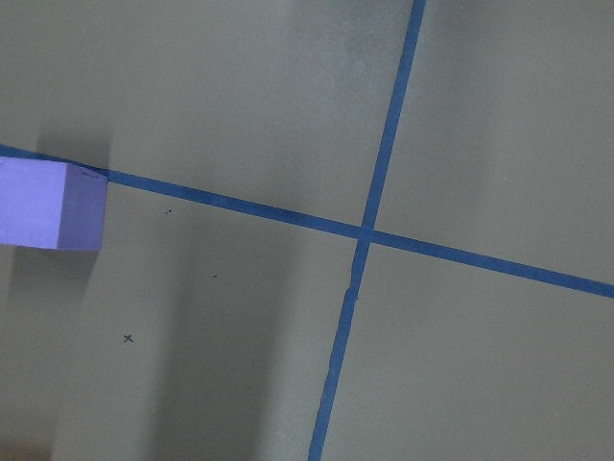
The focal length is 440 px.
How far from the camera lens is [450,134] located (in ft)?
1.17

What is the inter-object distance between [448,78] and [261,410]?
305 millimetres

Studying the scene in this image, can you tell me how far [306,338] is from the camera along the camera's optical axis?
0.35m

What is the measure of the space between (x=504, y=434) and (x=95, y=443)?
321mm

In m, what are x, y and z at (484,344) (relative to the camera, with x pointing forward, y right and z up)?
(0.349, 0.139, -0.091)

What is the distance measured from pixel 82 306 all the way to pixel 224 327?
0.12 meters

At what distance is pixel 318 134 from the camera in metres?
0.36

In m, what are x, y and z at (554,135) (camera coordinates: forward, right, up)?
(0.356, 0.197, 0.075)

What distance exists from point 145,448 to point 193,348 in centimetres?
8.6

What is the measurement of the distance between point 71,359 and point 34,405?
0.05m

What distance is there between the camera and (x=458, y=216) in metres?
0.35

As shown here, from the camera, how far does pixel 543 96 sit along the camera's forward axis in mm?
358

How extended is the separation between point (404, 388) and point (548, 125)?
24.0 cm

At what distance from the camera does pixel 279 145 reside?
1.178ft

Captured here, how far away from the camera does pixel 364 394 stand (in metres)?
0.35

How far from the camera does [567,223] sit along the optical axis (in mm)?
352

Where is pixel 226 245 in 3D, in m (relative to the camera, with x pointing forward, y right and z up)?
(0.356, -0.065, -0.013)

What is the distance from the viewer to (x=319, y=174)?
0.36 metres
